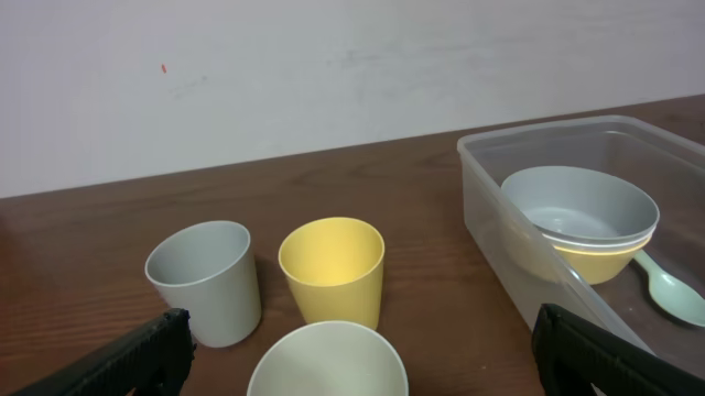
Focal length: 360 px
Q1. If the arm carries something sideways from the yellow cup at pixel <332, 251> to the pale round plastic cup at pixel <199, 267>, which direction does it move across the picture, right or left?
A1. Left

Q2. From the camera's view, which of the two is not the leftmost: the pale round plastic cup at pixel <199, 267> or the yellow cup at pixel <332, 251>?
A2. The yellow cup

